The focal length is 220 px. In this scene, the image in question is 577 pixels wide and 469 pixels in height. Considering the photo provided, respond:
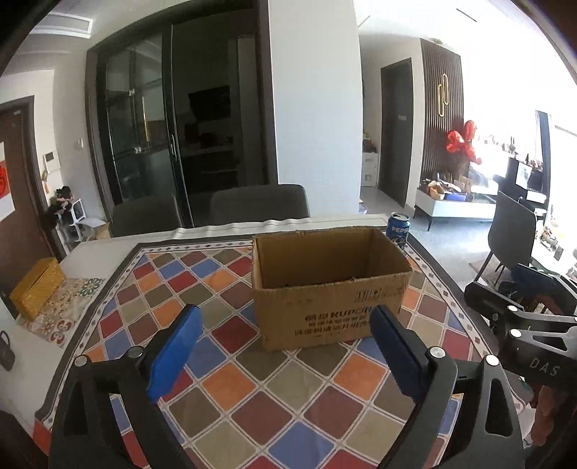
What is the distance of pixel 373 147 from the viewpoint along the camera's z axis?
3309 mm

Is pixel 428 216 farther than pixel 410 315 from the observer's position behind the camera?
Yes

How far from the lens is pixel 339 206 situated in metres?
1.598

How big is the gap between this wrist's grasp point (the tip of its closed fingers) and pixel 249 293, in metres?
0.364

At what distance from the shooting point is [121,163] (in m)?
1.395

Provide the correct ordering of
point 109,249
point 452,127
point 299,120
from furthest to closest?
point 452,127 > point 299,120 > point 109,249

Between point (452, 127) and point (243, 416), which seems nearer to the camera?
point (243, 416)

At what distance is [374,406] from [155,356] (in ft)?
1.044

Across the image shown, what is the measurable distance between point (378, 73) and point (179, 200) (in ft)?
11.262

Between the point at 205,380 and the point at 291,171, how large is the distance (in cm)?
136.2

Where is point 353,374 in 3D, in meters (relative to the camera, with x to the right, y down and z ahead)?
(0.108, 0.206, 0.299)

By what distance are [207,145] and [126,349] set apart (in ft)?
7.964

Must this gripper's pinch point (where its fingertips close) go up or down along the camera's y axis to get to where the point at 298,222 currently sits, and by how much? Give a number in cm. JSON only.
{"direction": "up", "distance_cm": 11.5}

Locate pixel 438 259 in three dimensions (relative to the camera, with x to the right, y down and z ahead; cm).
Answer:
(142.0, 13.4, 170.3)

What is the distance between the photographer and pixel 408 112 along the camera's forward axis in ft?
7.245

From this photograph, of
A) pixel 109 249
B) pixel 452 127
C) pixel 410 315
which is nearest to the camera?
pixel 410 315

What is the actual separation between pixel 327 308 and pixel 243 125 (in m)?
1.546

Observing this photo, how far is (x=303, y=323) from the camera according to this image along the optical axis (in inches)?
12.15

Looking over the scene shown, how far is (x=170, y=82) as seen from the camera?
3.635 feet

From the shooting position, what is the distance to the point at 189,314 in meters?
0.105

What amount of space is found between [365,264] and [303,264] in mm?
133

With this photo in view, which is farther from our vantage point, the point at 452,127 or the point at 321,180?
the point at 452,127

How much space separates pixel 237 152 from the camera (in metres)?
1.603

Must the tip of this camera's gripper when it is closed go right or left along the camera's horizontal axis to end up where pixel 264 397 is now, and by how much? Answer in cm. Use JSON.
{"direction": "left", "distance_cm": 3.1}

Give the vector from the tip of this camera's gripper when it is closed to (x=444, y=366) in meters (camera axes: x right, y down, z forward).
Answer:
(0.061, 0.012, -0.071)

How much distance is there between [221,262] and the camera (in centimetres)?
58.8

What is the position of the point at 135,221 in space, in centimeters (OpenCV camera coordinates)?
(-67.9, -10.6, 83.5)
